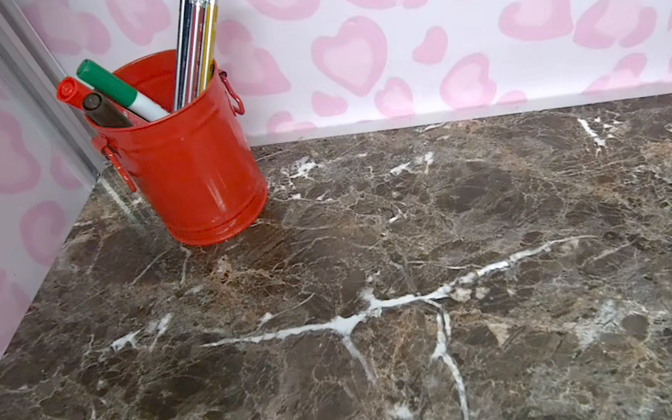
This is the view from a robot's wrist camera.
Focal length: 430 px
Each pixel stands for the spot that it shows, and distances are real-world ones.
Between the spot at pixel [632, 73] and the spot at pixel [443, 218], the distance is 11 inches.
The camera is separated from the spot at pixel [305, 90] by 18 inches.
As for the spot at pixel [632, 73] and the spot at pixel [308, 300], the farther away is the spot at pixel [632, 73].
